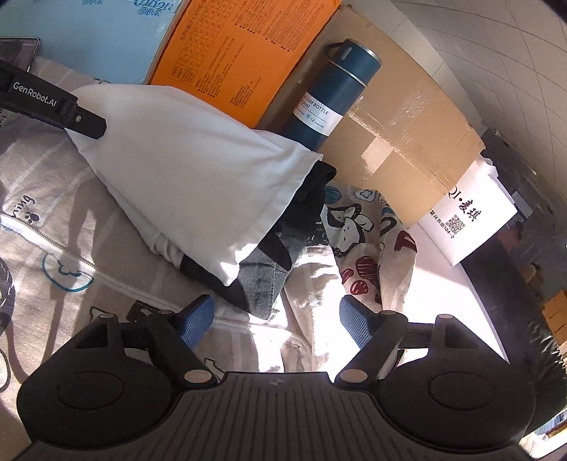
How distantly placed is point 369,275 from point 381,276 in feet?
0.066

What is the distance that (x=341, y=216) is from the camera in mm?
318

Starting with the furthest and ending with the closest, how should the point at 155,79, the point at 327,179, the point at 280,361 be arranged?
the point at 155,79, the point at 327,179, the point at 280,361

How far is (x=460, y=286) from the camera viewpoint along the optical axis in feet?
1.844

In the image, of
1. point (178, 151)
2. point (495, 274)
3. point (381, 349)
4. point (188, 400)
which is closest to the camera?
point (188, 400)

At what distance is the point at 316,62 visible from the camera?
346 millimetres

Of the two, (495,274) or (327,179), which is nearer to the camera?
(327,179)

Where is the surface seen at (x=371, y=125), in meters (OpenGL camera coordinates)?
(0.170, 0.196, -0.416)

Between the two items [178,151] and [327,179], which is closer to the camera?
[178,151]

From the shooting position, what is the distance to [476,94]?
127.23 inches

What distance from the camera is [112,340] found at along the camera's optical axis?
0.214ft

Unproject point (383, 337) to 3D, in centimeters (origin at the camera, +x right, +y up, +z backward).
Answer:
(3.5, -3.3, -7.7)

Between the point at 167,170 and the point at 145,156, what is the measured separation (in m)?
0.023

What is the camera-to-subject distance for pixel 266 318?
6.84 inches

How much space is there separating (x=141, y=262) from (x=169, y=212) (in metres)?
0.038

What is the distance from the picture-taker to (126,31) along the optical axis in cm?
22.9

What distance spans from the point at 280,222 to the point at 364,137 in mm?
296

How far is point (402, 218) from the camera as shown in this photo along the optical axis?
54.4 centimetres

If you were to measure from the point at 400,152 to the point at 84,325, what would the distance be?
1.705 ft

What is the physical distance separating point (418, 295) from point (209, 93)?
0.471 m

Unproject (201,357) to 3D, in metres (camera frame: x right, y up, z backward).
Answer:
(-0.041, -0.068, -0.135)

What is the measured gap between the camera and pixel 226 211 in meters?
0.210

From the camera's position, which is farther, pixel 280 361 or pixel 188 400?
pixel 280 361
